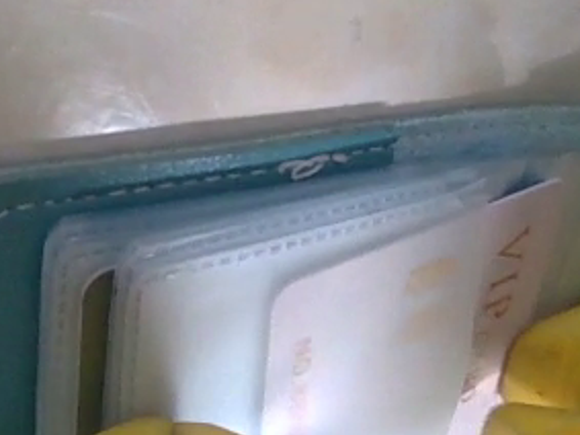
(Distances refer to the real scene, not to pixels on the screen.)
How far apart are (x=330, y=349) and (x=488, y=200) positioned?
31 millimetres

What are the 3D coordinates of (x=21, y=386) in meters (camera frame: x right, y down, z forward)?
(-0.031, 0.019, 0.090)

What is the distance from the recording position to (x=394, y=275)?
11.0cm

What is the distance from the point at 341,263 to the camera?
10.2 cm

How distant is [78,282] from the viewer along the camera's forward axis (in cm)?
8.4

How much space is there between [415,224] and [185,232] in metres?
0.034

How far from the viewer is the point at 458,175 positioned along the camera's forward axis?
0.114 m

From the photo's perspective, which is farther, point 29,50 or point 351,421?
point 351,421

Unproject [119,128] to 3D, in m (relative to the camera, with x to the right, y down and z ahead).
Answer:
(-0.018, -0.009, 0.084)

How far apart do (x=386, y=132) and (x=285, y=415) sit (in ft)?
0.129

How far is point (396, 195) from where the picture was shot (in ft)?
0.351

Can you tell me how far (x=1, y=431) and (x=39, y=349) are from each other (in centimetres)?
1.2

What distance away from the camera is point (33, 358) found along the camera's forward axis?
89mm

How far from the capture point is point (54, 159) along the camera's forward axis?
0.266 ft

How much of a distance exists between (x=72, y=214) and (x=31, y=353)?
0.017 m

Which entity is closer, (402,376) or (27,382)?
(27,382)

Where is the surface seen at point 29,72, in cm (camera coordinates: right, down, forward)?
(-2.5, -1.4, 7.5)

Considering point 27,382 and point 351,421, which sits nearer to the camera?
point 27,382

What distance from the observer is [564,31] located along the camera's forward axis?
121 millimetres

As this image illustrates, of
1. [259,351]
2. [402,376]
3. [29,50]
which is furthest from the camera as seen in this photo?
[402,376]

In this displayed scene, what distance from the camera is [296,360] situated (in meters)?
0.105

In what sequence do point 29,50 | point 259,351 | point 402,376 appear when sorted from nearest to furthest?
point 29,50 → point 259,351 → point 402,376
